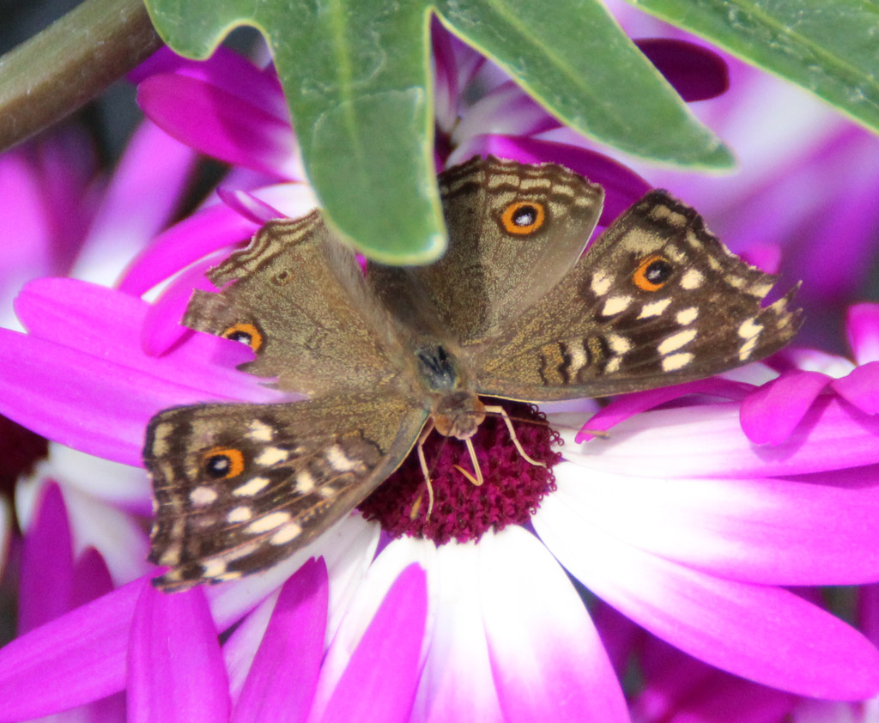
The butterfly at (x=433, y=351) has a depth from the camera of 10.7 cm.
